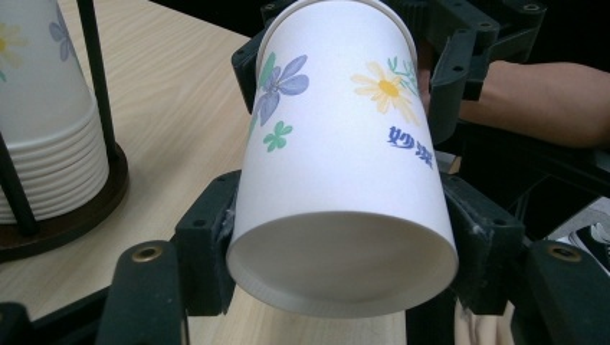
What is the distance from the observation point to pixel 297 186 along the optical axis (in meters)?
0.057

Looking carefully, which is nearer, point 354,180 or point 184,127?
point 354,180

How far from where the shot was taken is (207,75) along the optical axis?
35.0 cm

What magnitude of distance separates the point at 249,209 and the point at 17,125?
13.0 centimetres

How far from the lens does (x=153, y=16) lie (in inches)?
16.62

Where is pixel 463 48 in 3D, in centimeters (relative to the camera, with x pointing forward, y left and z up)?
(9.8, -5.1, 3.9)

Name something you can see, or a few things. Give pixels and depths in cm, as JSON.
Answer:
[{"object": "cup", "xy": [338, 166], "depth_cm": 5.7}]

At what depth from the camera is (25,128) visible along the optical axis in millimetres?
131

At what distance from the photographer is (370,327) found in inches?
7.36

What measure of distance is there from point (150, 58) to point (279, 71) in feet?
1.066

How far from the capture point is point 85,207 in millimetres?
176

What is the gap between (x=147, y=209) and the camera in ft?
0.660

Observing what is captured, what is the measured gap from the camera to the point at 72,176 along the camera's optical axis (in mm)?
161

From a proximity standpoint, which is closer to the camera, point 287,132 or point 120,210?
point 287,132

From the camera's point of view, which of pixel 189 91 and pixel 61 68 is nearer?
pixel 61 68

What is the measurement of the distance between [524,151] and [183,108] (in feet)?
1.175

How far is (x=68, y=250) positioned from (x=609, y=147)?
50.1 cm

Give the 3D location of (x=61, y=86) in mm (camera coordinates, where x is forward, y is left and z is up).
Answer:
(138, 109, 38)
